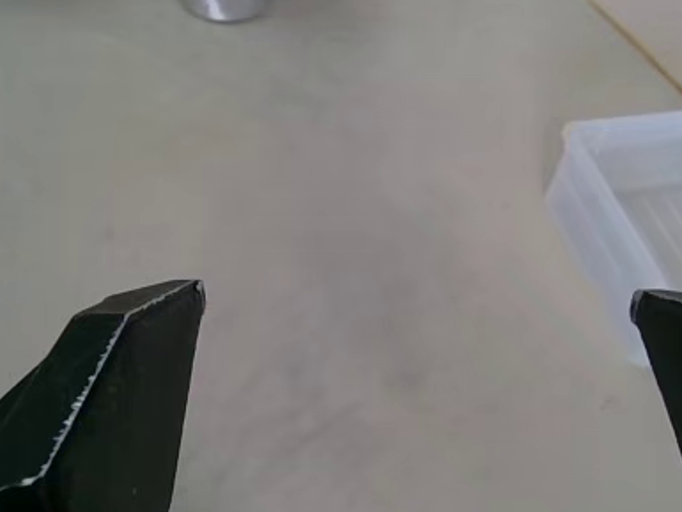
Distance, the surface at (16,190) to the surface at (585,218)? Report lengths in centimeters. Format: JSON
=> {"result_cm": 24.5}
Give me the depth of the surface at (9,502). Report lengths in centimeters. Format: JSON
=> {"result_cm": 5.8}
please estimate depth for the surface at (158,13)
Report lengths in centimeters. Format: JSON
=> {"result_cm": 37.0}
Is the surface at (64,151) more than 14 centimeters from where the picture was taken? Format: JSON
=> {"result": true}
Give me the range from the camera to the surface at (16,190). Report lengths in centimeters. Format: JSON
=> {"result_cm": 29.2}
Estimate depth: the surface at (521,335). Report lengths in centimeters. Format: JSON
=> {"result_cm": 28.7}
